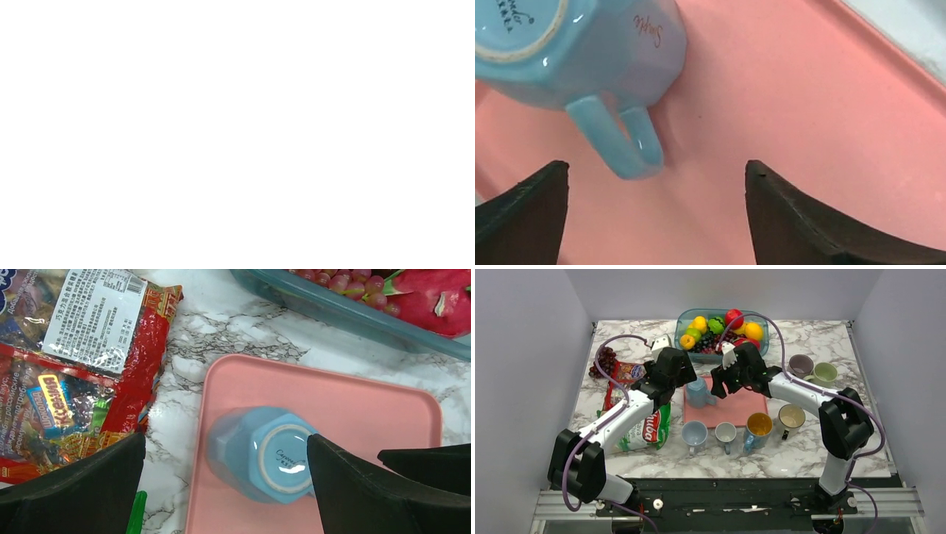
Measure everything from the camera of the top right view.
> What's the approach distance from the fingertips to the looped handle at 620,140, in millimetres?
Projected onto the approach axis, the distance from the fingertips to the looped handle at 620,140 comes to 22mm.
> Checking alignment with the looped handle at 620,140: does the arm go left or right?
For alignment with the looped handle at 620,140, the direction of travel is left.
